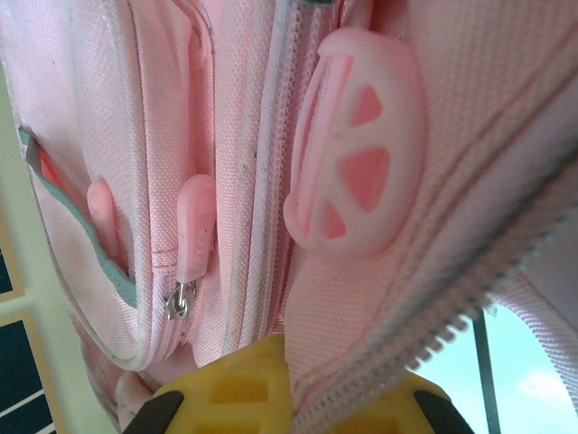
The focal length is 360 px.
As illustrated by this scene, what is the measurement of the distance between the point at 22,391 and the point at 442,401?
0.60 meters

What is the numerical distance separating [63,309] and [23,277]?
0.07 metres

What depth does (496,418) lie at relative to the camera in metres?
0.12

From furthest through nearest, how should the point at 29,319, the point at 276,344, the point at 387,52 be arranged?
the point at 29,319
the point at 276,344
the point at 387,52

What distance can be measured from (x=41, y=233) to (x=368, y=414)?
1.843 feet

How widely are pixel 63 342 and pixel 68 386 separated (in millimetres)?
66

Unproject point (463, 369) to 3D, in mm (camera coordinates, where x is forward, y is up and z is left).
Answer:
(120, -50, -59)

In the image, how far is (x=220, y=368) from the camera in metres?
0.08

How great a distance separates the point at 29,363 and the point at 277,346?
0.56 m

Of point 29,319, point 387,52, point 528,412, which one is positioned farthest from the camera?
point 29,319

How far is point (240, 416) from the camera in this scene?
65mm

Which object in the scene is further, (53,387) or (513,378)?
(53,387)

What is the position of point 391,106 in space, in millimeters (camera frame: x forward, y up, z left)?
(61, 20, -18)

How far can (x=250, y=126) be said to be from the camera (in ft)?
0.30

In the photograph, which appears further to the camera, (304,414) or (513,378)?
(513,378)

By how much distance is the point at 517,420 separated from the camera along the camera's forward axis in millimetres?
110

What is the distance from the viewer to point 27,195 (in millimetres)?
485

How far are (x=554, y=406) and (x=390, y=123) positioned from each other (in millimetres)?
100

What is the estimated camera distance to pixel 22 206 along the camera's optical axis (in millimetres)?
483

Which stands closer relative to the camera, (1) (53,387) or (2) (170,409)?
(2) (170,409)

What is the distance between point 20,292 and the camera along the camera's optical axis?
1.582 ft

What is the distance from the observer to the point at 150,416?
0.06 m

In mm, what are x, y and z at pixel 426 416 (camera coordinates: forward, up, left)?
(65, -36, -25)
